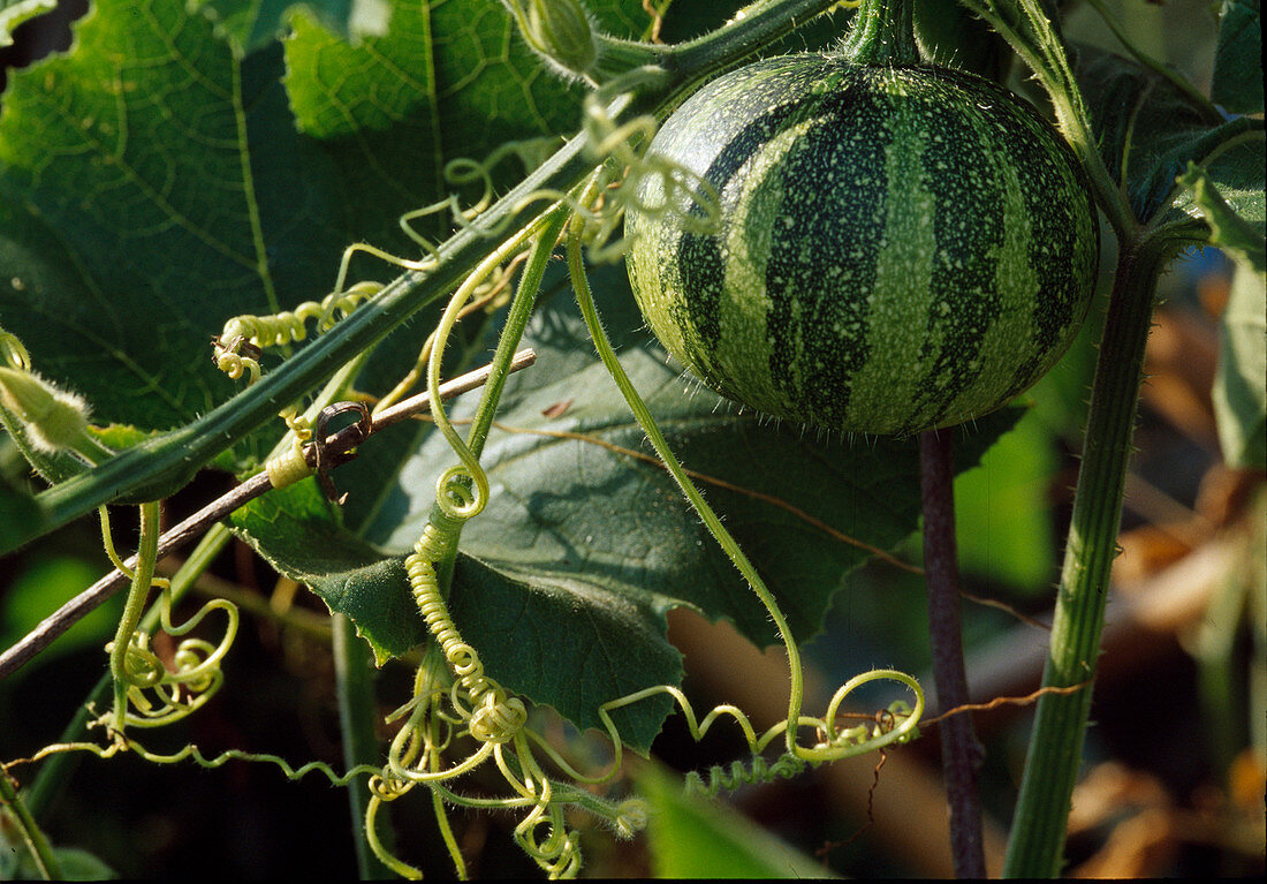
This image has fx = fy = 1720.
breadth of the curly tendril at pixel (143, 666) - 2.3 centimetres
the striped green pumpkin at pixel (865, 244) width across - 7.9 centimetres
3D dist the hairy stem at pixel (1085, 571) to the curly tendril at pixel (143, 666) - 17.7 centimetres
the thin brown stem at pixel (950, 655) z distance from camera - 33.7 centimetres
